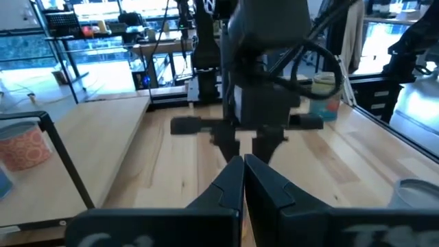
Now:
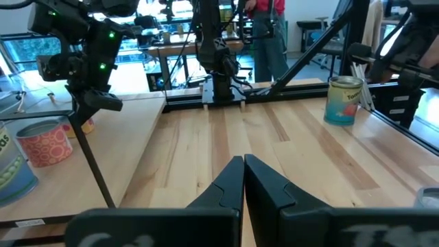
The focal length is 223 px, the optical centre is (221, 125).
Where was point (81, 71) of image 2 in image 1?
moved
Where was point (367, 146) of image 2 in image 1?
[349, 141]
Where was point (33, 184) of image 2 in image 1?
[7, 190]
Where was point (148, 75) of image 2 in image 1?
[134, 73]
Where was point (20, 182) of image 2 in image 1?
out of view
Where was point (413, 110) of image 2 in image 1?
[393, 105]
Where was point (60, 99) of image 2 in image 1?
[41, 99]
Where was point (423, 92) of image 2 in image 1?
[402, 87]
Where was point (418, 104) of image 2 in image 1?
[397, 99]
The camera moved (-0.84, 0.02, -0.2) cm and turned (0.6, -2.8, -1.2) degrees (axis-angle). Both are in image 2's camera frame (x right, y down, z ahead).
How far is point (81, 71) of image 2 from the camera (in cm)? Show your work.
In image 1: it moved, so can't triangulate
Estimated depth ≈ 37.2 cm
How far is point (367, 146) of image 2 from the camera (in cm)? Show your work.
In image 1: (349, 141)
Lens distortion: small
Corrected for the turn = (349, 141) rotated by (-0.6, 2.8, 1.2) degrees = (364, 147)
Disparity in x = 364 - 367 = -3 px, too small to triangulate
Estimated depth ≈ 43.6 cm
